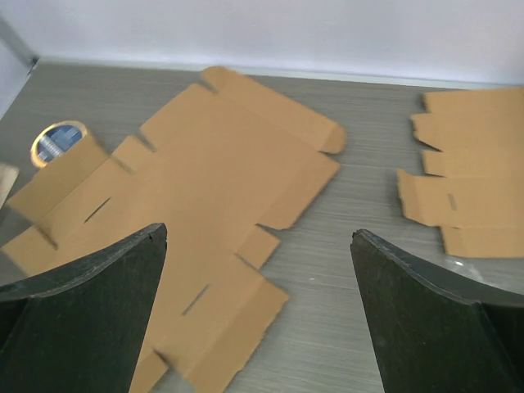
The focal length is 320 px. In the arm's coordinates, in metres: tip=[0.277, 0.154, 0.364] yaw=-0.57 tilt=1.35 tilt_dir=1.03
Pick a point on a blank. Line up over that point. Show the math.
Blank: pixel (204, 188)
Where the gripper would land: (289, 318)
Gap right in the picture ≈ -0.142 m
Gap up in the picture ≈ 0.216 m
Picture right, in the arm's axes = (cos(yaw), sin(yaw)) = (cos(-0.57), sin(-0.57)) = (0.842, -0.540)
Picture up, in the arm's axes = (-sin(yaw), cos(yaw)) = (0.540, 0.842)
Move = gap right × picture right + gap up × picture up = -0.142 × (0.842, -0.540) + 0.216 × (0.540, 0.842) = (-0.003, 0.259) m
New position = tip + move = (0.277, 0.154) + (-0.003, 0.259) = (0.274, 0.413) m
Length of the move = √((-0.003)² + 0.259²) = 0.259 m
Lined up already (within 0.02 m)? 0.259 ≥ 0.02, so no
